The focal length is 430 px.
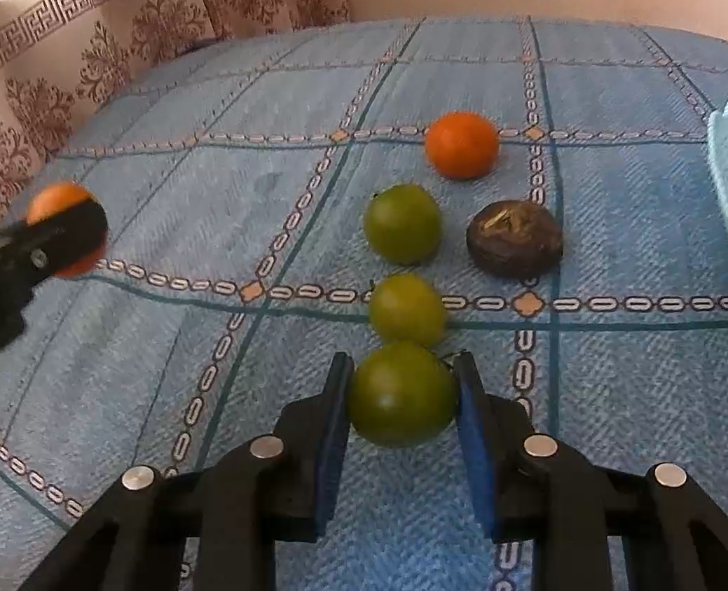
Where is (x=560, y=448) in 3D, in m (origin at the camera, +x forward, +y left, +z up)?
(0.075, -0.038, -0.031)

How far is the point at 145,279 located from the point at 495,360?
0.619 feet

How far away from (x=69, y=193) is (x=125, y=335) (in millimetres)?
89

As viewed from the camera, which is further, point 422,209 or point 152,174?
point 152,174

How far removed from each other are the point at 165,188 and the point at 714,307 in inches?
12.90

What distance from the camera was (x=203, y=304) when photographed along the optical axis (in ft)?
0.67

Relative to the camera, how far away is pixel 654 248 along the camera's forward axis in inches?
6.48

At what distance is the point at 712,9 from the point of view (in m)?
0.62

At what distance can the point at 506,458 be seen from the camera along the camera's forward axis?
0.249ft

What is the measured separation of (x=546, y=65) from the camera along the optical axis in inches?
11.51

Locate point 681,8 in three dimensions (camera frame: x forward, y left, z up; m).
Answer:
(0.668, -0.778, 0.701)

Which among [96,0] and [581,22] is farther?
[96,0]

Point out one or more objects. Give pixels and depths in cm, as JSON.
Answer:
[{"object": "blue checked bedspread", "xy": [650, 94], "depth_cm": 23.8}, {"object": "dark brown fruit", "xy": [515, 238], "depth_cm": 16.4}, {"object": "small orange", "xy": [462, 145], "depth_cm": 20.5}, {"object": "green fruit", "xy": [403, 393], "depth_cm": 10.3}]

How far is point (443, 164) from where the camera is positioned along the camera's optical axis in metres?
0.21

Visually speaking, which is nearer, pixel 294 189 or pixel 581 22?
pixel 294 189

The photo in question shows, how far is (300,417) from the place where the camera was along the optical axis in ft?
0.30

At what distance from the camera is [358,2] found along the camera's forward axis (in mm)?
980

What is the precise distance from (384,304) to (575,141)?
0.544ft
